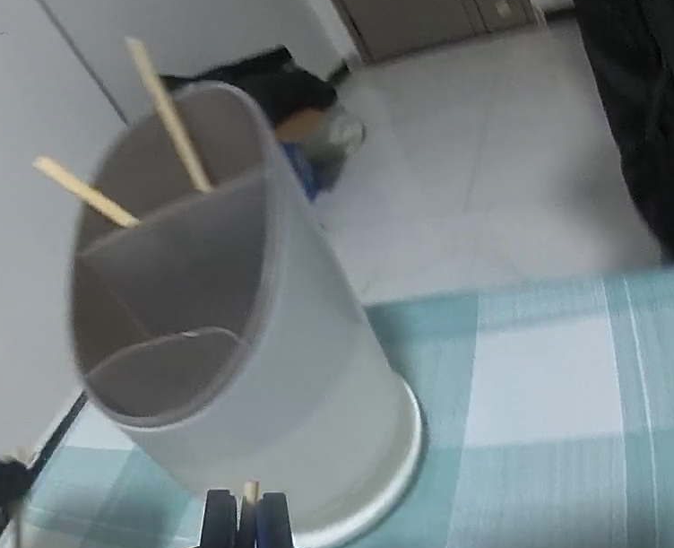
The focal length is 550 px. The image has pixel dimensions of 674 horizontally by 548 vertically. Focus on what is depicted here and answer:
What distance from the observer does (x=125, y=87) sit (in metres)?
1.38

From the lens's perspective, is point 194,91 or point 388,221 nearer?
point 194,91

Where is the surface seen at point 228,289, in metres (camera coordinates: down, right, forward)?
(0.006, -0.043, 0.219)

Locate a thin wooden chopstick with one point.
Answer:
(251,497)

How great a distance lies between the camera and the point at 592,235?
0.98 meters

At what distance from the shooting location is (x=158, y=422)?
0.575 ft

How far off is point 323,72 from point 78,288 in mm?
2354

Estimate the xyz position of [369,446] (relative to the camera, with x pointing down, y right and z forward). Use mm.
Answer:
(69, 14, 216)

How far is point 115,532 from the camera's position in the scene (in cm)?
27.7

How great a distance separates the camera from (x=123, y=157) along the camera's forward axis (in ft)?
0.77

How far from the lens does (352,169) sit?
1659mm

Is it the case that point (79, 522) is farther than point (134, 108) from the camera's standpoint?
No

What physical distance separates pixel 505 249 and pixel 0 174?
3.492 feet

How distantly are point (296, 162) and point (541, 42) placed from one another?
1.22 m

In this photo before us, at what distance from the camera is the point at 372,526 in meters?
0.22

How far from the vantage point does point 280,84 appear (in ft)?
4.69

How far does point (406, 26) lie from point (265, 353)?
256.3 cm

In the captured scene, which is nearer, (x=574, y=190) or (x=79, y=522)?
(x=79, y=522)
